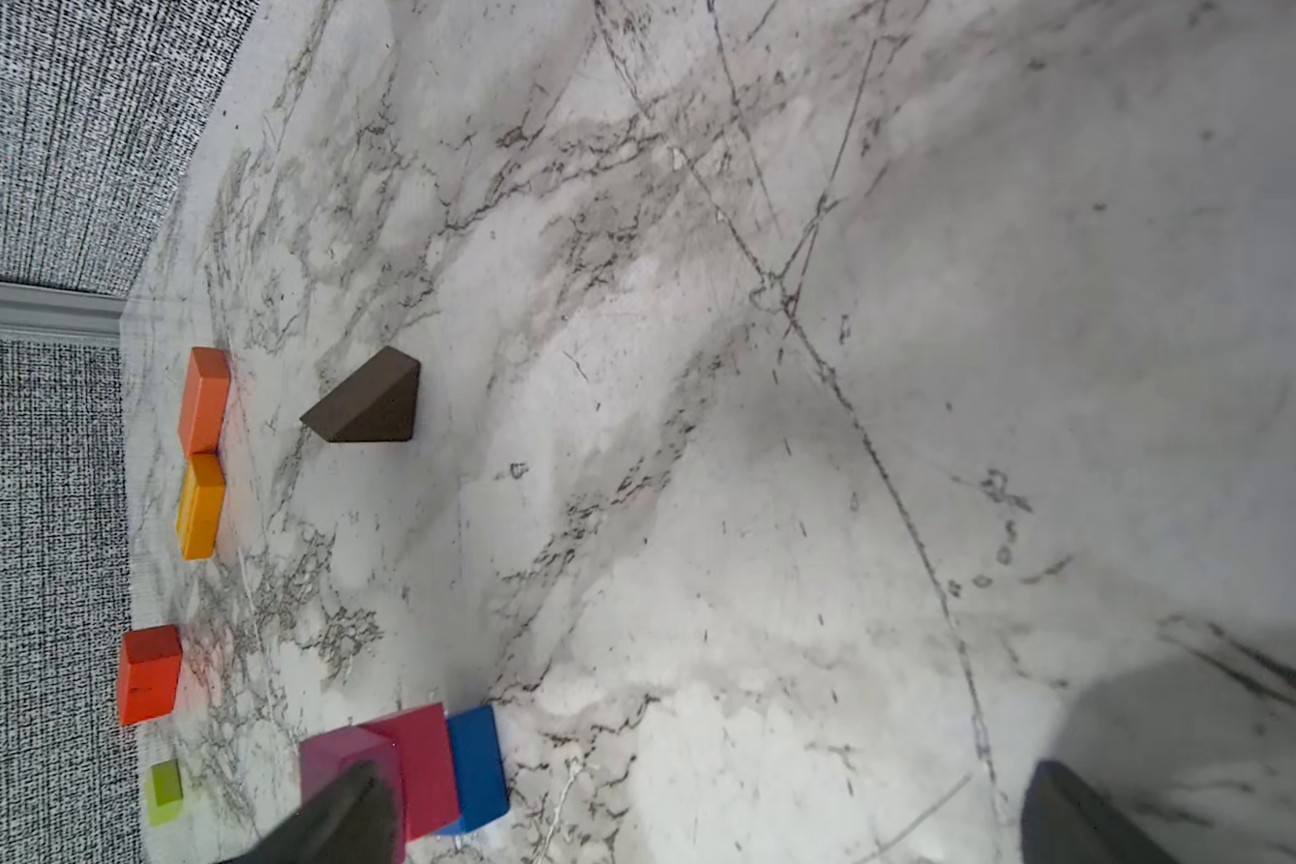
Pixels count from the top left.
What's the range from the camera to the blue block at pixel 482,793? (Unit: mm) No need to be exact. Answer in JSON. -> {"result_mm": 189}
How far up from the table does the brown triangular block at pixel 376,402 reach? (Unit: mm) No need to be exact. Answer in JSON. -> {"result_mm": 25}
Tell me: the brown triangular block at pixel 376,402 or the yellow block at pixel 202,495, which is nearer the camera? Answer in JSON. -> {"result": "brown triangular block"}
